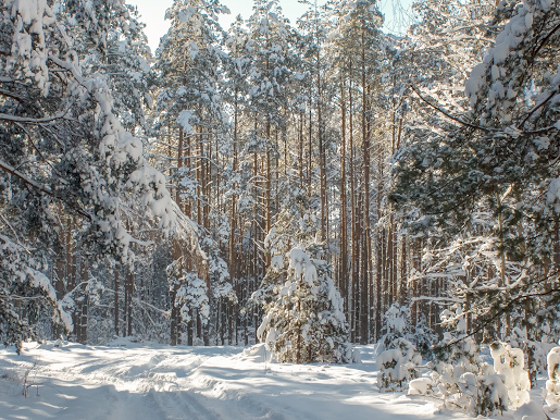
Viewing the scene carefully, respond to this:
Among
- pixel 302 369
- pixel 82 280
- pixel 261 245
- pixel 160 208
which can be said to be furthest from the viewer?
pixel 82 280

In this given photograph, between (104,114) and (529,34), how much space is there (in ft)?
22.1

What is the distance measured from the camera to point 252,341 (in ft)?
134

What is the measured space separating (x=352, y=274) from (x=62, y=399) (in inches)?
819

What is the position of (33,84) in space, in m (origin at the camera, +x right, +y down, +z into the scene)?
(-4.02, -2.05, 10.34)

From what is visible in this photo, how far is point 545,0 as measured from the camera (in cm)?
521

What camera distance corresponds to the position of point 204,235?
62.8ft

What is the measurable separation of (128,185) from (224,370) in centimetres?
824

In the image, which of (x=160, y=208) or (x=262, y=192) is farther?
(x=262, y=192)

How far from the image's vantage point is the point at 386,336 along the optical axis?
14892mm

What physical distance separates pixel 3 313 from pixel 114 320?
28.7 metres

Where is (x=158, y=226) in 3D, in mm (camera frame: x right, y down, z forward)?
(-2202, 286, 11657)

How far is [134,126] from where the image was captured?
15546mm

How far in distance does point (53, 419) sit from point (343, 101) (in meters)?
22.8

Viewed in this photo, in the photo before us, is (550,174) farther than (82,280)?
No

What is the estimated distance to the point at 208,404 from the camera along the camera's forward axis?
11617mm

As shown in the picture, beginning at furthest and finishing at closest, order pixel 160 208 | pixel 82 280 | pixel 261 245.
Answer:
1. pixel 82 280
2. pixel 261 245
3. pixel 160 208

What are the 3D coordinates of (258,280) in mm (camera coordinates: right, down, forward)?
(-1297, 4013, 37952)

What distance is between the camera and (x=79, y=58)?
11.7 metres

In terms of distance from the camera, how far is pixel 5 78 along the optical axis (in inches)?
427

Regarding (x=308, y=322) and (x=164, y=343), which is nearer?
(x=308, y=322)

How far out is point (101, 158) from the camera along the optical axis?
1023cm

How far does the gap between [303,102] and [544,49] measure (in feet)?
92.4
